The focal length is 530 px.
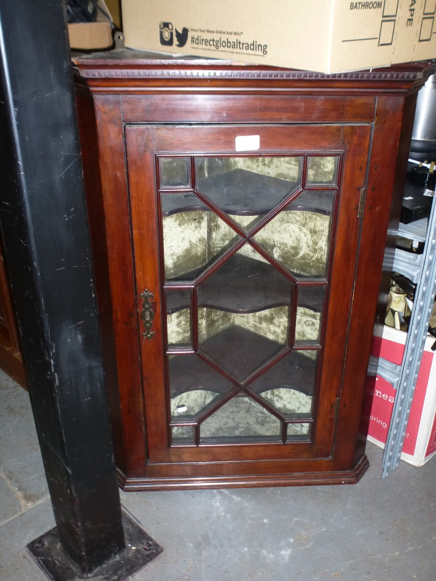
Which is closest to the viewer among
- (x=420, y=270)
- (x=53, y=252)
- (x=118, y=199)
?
(x=53, y=252)

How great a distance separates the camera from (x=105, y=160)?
1256 millimetres

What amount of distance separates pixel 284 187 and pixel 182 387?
2.19ft

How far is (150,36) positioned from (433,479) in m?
1.60

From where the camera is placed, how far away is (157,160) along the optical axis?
127 centimetres

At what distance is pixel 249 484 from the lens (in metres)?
1.71

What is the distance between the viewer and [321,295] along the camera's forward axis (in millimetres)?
1465

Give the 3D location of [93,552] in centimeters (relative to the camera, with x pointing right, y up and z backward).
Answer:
(-34, -71, -143)

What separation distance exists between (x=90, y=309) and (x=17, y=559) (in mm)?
843

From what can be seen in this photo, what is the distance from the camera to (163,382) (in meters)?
1.55

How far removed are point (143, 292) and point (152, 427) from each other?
457 millimetres

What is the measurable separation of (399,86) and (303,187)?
31 centimetres

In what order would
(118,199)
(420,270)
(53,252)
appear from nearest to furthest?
1. (53,252)
2. (118,199)
3. (420,270)

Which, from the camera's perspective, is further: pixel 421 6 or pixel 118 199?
pixel 118 199

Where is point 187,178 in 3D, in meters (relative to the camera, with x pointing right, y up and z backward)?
(-0.07, 0.27, -1.29)

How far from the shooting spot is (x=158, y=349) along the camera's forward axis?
4.91ft

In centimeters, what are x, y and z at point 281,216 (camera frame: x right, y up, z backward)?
(16, 19, -138)

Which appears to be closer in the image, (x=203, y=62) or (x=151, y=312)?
(x=203, y=62)

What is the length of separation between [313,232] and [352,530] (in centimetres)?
90

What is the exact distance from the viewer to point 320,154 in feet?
4.19

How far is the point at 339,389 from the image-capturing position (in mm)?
1583

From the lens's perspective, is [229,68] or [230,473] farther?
[230,473]

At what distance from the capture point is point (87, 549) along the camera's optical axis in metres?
1.41
